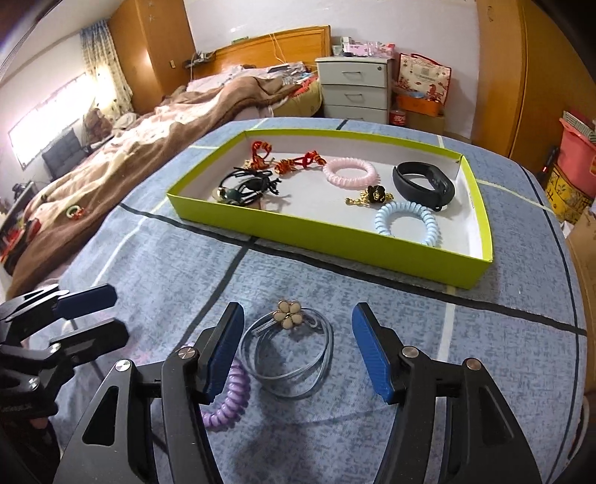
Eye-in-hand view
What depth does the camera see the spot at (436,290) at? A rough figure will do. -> The camera is 0.13 m from the spot at (436,290).
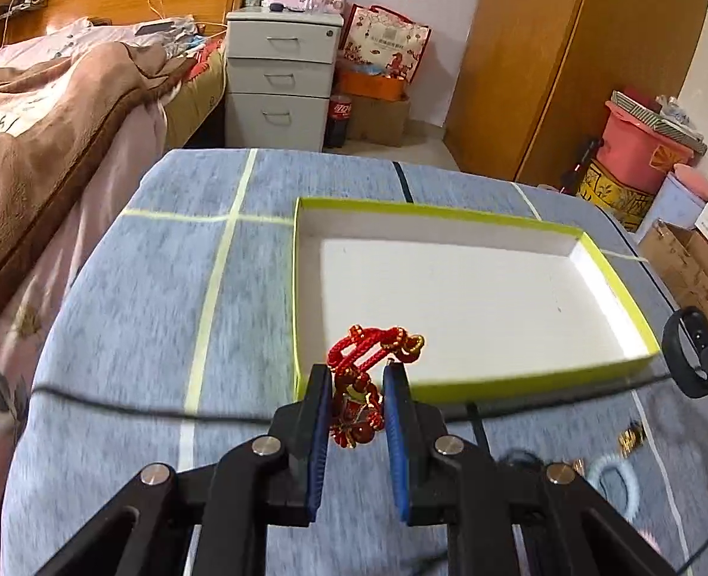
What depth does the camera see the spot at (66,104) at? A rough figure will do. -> The camera is 0.53 m from the spot at (66,104).
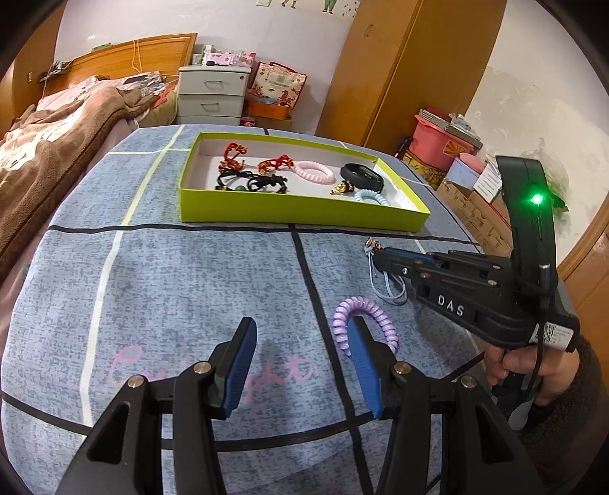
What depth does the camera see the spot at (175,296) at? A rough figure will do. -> The camera is 0.14 m from the spot at (175,296).
